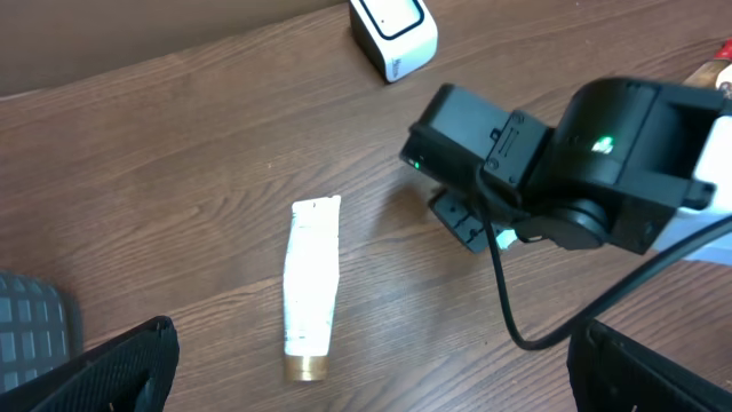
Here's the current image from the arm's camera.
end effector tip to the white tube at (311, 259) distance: 359 mm
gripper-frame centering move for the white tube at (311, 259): left by 67 mm / down by 181 mm
